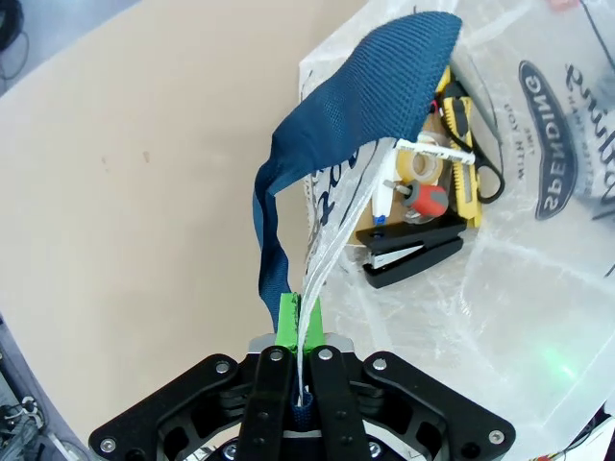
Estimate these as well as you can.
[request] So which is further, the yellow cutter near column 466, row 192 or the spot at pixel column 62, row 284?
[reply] spot at pixel column 62, row 284
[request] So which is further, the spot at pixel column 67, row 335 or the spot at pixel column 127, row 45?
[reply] spot at pixel column 67, row 335
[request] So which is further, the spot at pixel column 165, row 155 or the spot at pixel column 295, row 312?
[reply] spot at pixel column 165, row 155
